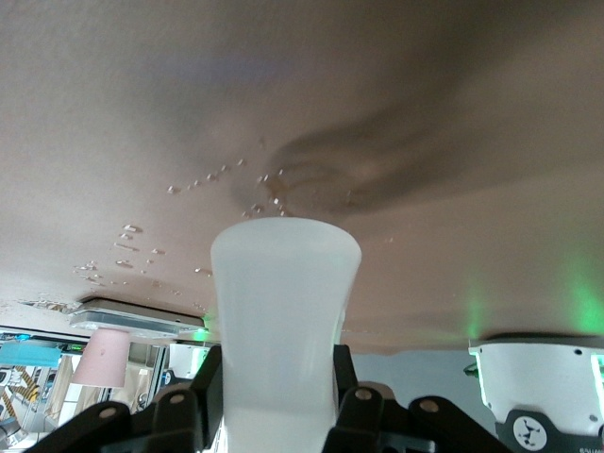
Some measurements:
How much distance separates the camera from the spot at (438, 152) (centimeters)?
about 14.3 cm

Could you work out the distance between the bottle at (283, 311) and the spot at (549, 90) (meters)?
about 0.112 m

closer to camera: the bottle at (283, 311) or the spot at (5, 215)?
the bottle at (283, 311)

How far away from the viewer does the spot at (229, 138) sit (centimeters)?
about 14.7 cm

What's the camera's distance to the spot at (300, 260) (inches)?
about 5.4 in

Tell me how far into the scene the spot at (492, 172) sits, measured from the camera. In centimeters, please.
about 15.1 cm

